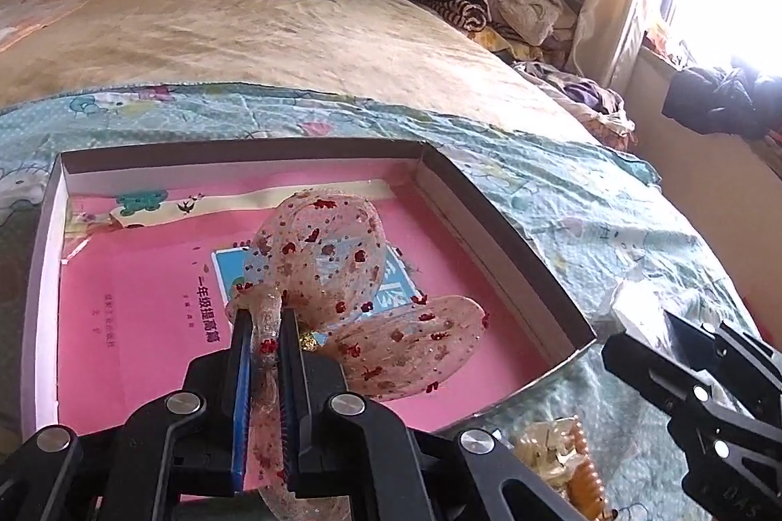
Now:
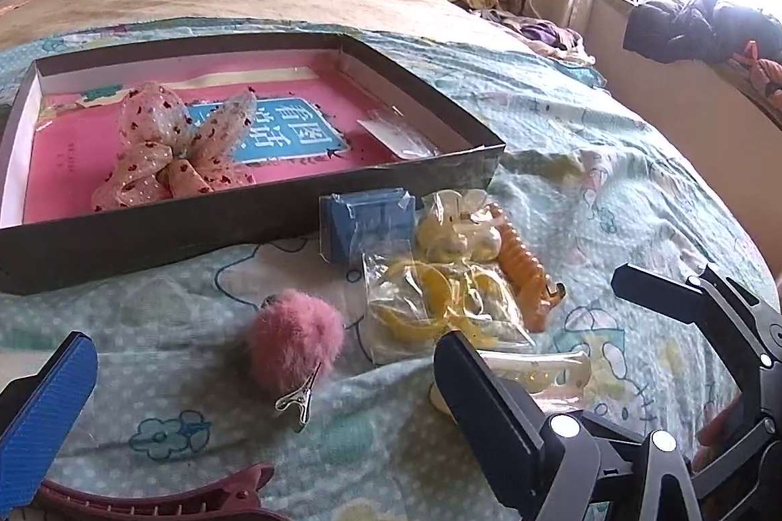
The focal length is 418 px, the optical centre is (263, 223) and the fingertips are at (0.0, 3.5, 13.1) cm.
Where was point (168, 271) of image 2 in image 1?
out of view
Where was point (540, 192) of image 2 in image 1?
[610, 373]
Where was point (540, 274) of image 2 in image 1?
[600, 498]
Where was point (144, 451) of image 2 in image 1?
out of view
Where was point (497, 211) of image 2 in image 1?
[578, 435]
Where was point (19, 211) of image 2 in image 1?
[52, 402]
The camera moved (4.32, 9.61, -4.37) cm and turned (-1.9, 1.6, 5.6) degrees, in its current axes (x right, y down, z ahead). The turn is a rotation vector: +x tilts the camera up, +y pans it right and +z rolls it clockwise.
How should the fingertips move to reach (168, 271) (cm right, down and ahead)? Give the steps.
Same point in image 1: out of view, so can't triangulate
Estimated depth ≈ 17.9 cm
Right of the camera = (x - centre x) × depth / focal length = (168 - 263) × 17.9 / 418 = -4.1 cm
Down from the camera = (y - centre y) × depth / focal length = (271 - 223) × 17.9 / 418 = 2.1 cm
From the fingertips = (right, down, depth) - fingertips = (-4.1, 2.1, 17.9) - (0.0, 3.5, 13.1) = (-4.1, -1.4, 4.8) cm
Between the fingers? no
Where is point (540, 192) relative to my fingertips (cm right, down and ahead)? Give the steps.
Same point in image 1: (610, 373)
Lens distortion: too large to triangulate
Estimated depth ≈ 25.7 cm
Right of the camera ≈ 20.4 cm
Down from the camera ≈ -2.3 cm
From the fingertips = (right, down, depth) - fingertips = (20.4, -2.3, 25.7) - (0.0, 3.5, 13.1) = (20.4, -5.8, 12.6) cm
Between the fingers? no
